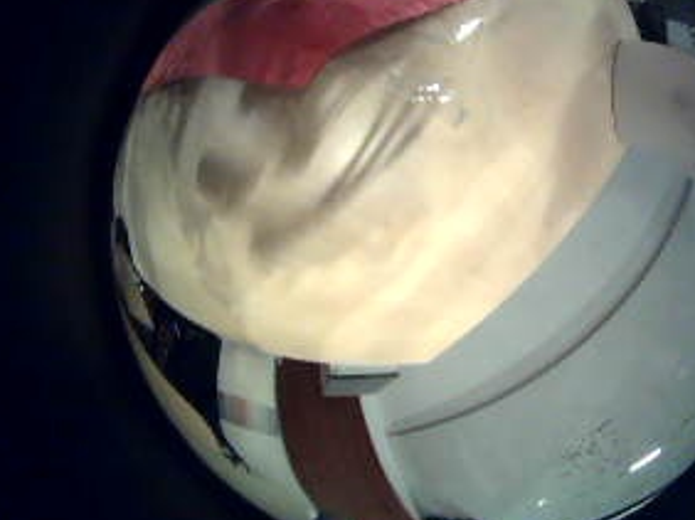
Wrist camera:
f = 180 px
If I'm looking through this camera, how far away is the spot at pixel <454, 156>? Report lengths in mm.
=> 95 mm
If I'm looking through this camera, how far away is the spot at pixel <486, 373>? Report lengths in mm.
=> 565 mm
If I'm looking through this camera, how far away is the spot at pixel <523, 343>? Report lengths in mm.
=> 444 mm
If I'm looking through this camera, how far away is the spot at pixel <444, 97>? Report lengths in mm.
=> 72 mm
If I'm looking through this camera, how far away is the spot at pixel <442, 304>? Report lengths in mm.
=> 210 mm
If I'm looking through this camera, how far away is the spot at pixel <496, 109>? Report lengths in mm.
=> 67 mm
